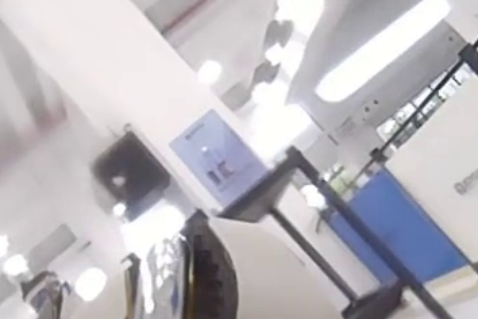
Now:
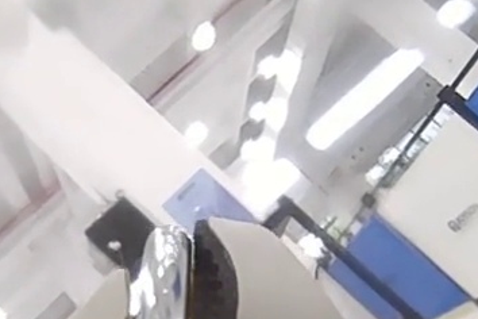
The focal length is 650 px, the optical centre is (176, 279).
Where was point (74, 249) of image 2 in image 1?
[78, 182]
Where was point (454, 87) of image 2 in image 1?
[476, 45]
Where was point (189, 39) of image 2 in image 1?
out of view
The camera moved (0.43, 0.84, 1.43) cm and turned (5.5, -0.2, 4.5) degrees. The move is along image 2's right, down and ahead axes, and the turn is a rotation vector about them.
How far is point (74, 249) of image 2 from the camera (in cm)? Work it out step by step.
Same point in image 1: (78, 182)
Lens distortion: small
Corrected for the turn = (78, 182) rotated by (-5.5, 0.2, -4.5) degrees = (76, 253)
Parallax in y = 253 - 249 = 4 px, too small to triangulate
Depth ~ 562.4 cm
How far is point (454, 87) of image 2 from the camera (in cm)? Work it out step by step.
Same point in image 1: (476, 45)
Lens distortion: too large to triangulate
Depth ~ 287.4 cm
